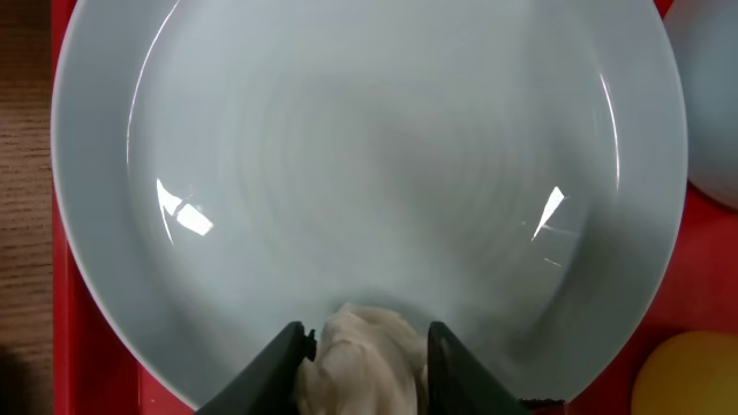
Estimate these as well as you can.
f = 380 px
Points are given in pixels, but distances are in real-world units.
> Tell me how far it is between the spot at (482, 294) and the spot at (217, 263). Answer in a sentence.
Between the spot at (482, 294) and the spot at (217, 263), the distance is 86 millimeters.
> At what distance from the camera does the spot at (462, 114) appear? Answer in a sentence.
The estimated depth of the spot at (462, 114) from the camera is 128 millimeters.
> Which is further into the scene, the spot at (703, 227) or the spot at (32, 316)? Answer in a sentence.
Of the spot at (703, 227) and the spot at (32, 316), the more distant from the viewpoint is the spot at (703, 227).
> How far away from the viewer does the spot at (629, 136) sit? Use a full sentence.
The distance between the camera and the spot at (629, 136) comes out to 129 millimeters.
